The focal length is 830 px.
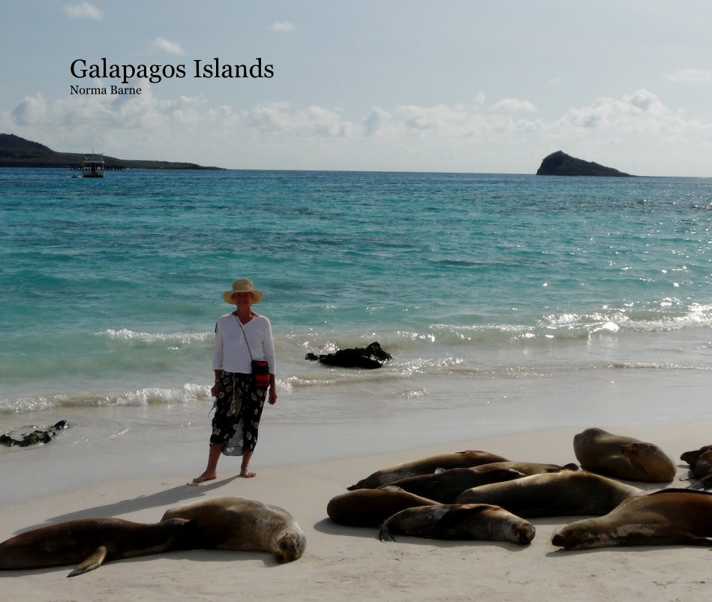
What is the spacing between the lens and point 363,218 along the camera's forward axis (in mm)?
36688

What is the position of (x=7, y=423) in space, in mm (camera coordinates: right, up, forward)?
(-3584, -1260, 8562)

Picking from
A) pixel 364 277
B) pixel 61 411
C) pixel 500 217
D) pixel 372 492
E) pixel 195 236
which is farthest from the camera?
pixel 500 217

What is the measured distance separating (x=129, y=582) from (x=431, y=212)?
37849mm

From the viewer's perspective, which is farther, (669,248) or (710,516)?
(669,248)

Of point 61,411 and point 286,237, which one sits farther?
point 286,237

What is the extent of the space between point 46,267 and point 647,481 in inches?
636

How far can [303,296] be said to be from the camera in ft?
55.5

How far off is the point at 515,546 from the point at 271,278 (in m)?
14.8

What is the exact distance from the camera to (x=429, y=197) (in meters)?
59.9

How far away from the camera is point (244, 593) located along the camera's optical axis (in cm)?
409

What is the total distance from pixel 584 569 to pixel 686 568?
1.63 ft

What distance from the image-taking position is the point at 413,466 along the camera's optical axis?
6.16 meters

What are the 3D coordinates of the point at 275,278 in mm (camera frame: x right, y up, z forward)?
(-1848, 527, 19188)

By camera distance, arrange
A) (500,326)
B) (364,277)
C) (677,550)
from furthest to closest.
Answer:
(364,277) → (500,326) → (677,550)

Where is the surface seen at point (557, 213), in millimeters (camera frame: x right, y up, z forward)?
(10737, 4650, 44344)

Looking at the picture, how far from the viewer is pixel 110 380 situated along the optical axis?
10422 mm

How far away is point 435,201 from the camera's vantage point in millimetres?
53031

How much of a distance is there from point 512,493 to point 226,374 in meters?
2.60

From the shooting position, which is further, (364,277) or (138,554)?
(364,277)

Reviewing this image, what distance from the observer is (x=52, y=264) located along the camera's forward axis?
1977 cm

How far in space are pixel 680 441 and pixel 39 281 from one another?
13.8 metres

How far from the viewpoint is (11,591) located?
4.25 m
